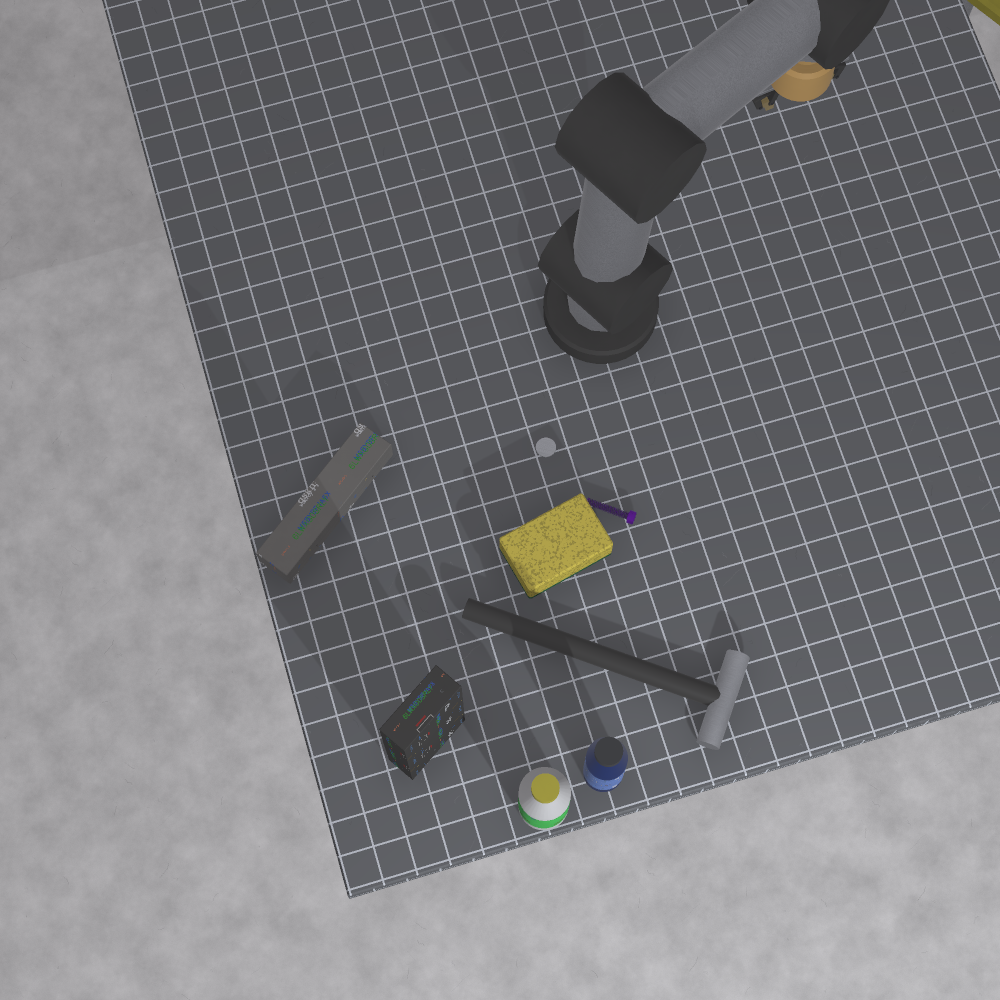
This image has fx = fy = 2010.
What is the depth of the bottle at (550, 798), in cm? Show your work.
Actual size ≈ 5.5 cm
Edge pixels: (518, 798), (570, 798)
Apparent size = 570 - 518 = 52 px
Distance from the camera = focal length × actual size / apparent size = 2010 × 5.5 / 52 = 212.6 cm
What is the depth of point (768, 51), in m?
2.06
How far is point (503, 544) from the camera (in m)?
2.27
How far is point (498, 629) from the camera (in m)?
2.26
